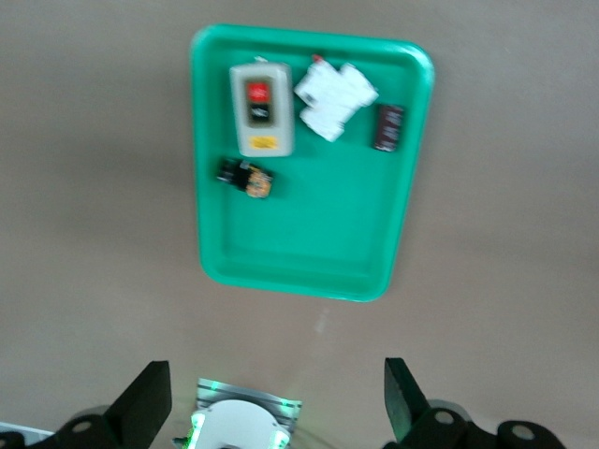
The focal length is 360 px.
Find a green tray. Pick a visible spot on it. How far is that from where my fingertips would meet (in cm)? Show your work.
Where the fingertips would meet: pixel (279, 365), depth ~ 16.4 cm
Green tray: pixel (321, 238), depth ~ 49.6 cm
Forward = object depth - fingertip depth = 49.6 - 16.4 = 33.2 cm
Right of the fingertips ~ 3.6 cm
Down from the fingertips ~ -4.9 cm
Distance = sqrt(forward**2 + right**2 + down**2) = sqrt(33.2**2 + 3.6**2 + (-4.9)**2) = 33.8 cm
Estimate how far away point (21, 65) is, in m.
0.436
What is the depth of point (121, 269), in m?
0.552
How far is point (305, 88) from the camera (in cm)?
38.8
